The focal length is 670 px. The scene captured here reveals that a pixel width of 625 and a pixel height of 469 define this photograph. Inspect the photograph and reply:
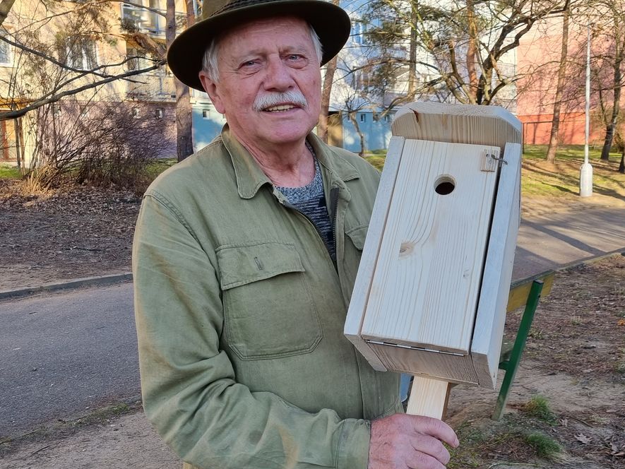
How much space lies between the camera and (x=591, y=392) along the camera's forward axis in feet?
15.3

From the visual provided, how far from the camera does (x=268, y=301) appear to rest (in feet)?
4.91

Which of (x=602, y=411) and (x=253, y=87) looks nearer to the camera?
(x=253, y=87)

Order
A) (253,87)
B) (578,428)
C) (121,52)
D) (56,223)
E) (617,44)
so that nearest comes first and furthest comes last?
(253,87)
(578,428)
(56,223)
(617,44)
(121,52)

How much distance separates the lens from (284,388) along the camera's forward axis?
149 centimetres

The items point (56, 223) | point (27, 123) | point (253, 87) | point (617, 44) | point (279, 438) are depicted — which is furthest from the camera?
point (617, 44)

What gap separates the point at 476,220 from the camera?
4.56 feet

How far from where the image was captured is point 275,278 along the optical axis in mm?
1508

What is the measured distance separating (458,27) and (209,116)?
19.0 meters

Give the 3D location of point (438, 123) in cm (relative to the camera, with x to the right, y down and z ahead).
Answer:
(27, -24, 144)

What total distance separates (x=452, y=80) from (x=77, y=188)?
8.37 m

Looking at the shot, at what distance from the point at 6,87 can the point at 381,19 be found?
11.5 meters

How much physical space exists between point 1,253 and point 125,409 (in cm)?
606

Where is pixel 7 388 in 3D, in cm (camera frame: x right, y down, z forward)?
(-240, 121, 547)

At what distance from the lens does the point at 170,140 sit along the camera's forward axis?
58.7ft

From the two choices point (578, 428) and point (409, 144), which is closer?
point (409, 144)

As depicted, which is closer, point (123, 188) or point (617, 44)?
point (123, 188)

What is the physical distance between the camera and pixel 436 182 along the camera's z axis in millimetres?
1456

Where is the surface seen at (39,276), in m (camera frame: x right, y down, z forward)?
(-3.59, 0.55, 9.09)

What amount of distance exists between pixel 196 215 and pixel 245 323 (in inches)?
10.1

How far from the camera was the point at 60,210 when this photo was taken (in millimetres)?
12865

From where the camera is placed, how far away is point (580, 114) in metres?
35.5

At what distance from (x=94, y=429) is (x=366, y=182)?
3504 millimetres
